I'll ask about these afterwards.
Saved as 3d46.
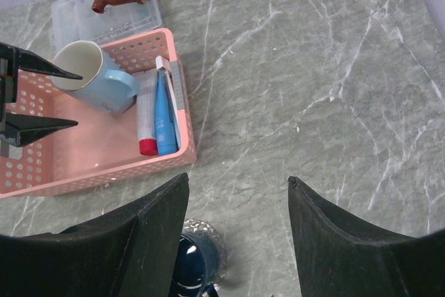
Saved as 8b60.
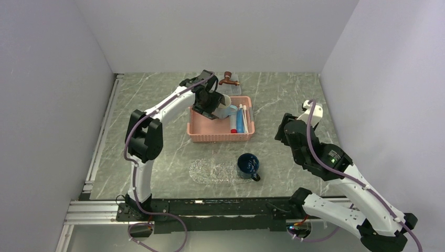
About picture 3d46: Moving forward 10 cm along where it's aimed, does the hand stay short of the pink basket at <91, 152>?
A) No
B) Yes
B) Yes
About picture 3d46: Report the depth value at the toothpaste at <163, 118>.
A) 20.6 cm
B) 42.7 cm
B) 42.7 cm
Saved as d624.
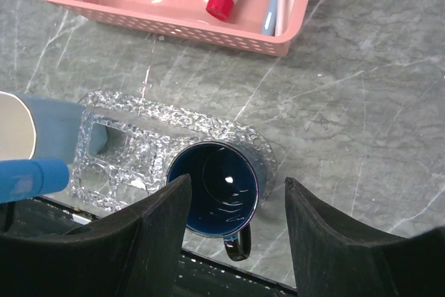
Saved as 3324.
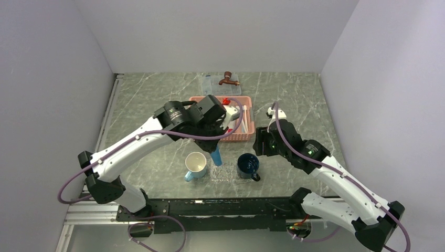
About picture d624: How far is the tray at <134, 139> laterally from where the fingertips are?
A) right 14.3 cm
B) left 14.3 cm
B) left 14.3 cm
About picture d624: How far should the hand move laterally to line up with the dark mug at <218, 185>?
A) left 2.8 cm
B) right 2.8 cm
A) left 2.8 cm
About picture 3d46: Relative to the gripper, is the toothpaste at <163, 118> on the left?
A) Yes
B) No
A) Yes
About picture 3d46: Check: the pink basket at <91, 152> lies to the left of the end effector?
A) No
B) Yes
B) Yes
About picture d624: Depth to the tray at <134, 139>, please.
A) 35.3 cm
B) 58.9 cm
A) 35.3 cm
